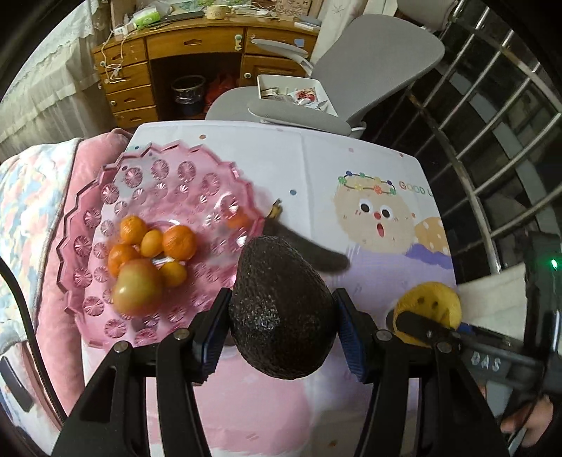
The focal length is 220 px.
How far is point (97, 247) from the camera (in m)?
0.217
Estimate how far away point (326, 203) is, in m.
0.335
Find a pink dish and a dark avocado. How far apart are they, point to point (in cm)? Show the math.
Pink dish: at (174, 184), depth ≈ 26.9 cm
Dark avocado: at (281, 308), depth ≈ 8.8 cm
Offset across the image ≈ 18.0 cm
Depth offset = 26.9 - 8.8 = 18.1 cm
Total distance = √(offset across the image² + depth offset²) = √(18.0² + 18.1²) = 25.5 cm
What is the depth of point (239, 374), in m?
0.223
